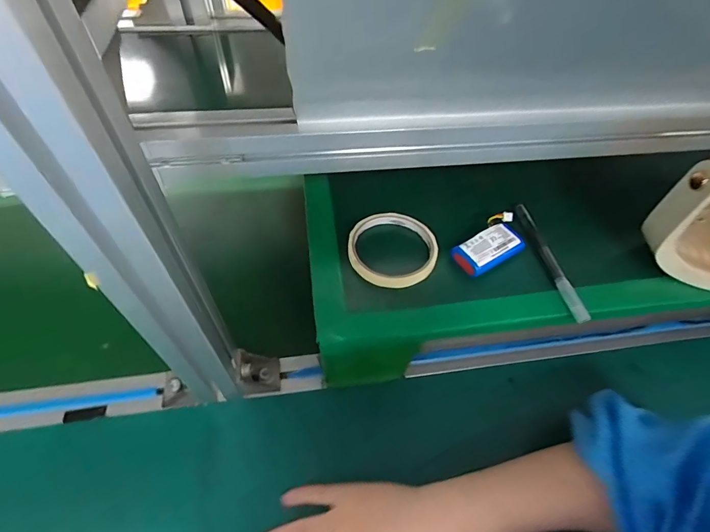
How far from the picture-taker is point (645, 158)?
1.253 feet

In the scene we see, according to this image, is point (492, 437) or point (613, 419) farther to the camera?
point (492, 437)

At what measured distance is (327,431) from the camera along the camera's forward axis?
1.277 feet

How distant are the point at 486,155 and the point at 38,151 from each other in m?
0.35

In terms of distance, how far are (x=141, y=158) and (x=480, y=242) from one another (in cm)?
29.3

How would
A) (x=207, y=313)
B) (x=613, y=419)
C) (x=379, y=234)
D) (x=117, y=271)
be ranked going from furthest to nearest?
(x=379, y=234)
(x=613, y=419)
(x=207, y=313)
(x=117, y=271)

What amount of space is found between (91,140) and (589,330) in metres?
0.50

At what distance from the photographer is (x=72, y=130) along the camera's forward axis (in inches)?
5.54

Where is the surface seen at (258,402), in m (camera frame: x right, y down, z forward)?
(-0.100, 0.142, 0.396)

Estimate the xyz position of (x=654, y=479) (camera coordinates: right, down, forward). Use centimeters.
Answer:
(22.4, 16.0, 28.5)

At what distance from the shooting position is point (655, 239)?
44.1cm

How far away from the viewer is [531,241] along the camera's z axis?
40.4cm

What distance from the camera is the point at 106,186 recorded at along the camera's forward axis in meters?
0.16

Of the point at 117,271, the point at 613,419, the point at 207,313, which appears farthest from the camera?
the point at 613,419

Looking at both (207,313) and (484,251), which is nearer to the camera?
(207,313)

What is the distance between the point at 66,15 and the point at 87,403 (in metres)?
0.37

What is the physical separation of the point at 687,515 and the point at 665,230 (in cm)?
28.3

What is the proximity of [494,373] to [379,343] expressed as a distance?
16.4cm

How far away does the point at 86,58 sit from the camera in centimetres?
14.9

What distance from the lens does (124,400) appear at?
1.269 feet

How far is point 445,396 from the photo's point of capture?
0.41 metres

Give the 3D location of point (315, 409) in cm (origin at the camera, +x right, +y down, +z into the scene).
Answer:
(-4.0, 14.9, 39.5)

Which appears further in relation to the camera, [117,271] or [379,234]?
[379,234]
